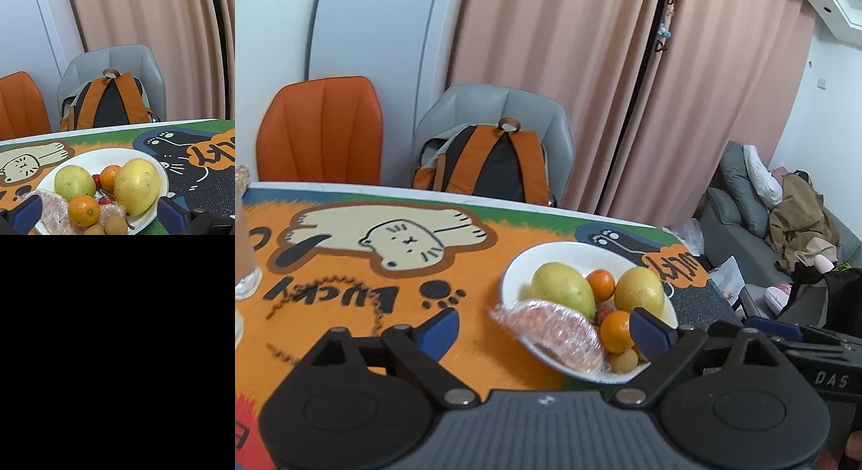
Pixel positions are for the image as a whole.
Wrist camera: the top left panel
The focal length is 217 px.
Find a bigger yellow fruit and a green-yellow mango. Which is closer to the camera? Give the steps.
Bigger yellow fruit: at (136, 190), depth ~ 26.3 cm
Green-yellow mango: at (74, 183), depth ~ 29.8 cm
Comparison: 26.3 < 29.8
Answer: bigger yellow fruit
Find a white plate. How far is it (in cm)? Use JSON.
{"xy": [90, 158], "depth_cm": 38.8}
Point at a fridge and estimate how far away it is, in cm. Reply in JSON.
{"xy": [26, 42], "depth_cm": 104.5}
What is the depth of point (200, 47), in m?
1.251
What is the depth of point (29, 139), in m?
0.628
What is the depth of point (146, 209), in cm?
26.8
